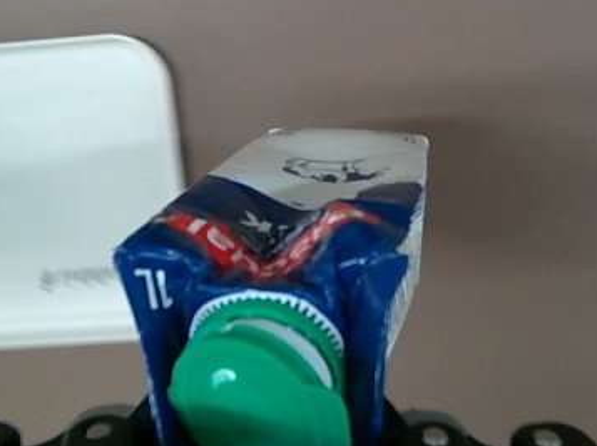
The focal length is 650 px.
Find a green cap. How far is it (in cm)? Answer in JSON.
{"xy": [256, 390], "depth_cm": 10.1}
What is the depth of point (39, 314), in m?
0.480
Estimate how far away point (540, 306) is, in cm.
47.4
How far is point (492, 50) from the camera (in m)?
0.429
